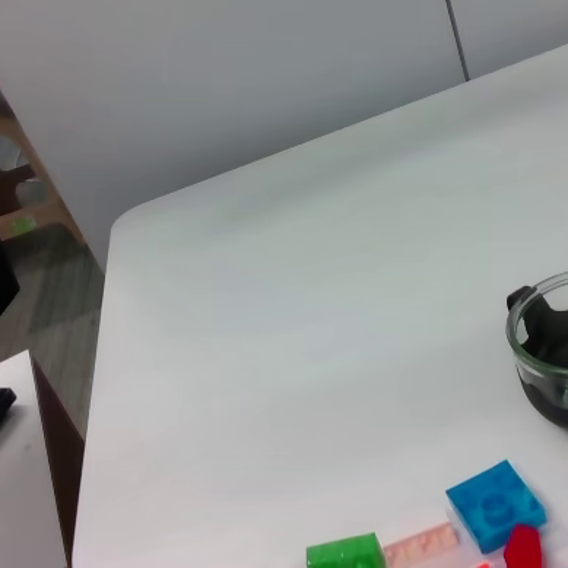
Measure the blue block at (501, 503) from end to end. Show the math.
Actual size: about 3.1 cm
Opposite edges: (465, 523), (529, 489)
Size in the image = sqrt((529 - 465)^2 + (523 - 489)^2) = 72 px
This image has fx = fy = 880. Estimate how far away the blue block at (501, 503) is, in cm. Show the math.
Depth = focal length * actual size / size in the image = 880 * 3.1 / 72 = 37.9 cm
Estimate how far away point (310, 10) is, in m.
0.769
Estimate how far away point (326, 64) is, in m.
0.796
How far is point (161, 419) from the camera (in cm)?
52.0
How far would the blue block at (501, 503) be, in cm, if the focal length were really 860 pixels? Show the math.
Depth = focal length * actual size / size in the image = 860 * 3.1 / 72 = 37.0 cm
